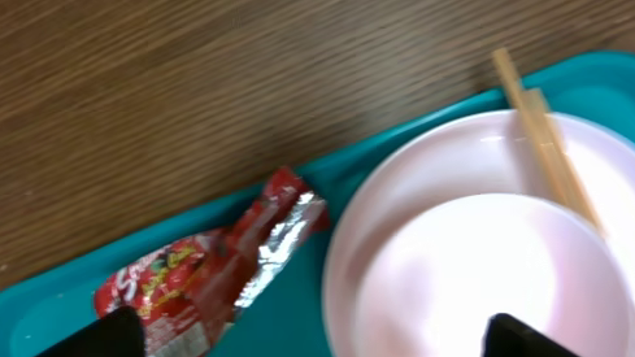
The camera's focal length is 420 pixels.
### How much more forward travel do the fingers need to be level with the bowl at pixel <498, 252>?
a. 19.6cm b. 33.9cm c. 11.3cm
c. 11.3cm

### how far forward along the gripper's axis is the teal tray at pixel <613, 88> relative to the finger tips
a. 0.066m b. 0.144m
b. 0.144m

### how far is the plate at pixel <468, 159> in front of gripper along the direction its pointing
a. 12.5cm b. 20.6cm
a. 12.5cm

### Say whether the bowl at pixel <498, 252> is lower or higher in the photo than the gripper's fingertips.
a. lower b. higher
b. higher

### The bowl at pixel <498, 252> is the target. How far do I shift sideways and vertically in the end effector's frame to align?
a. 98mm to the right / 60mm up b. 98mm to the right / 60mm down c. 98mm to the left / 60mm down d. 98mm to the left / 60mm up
b. 98mm to the right / 60mm down

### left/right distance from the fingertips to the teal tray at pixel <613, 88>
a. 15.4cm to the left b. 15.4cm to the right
b. 15.4cm to the right

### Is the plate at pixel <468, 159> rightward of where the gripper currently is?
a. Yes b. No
a. Yes

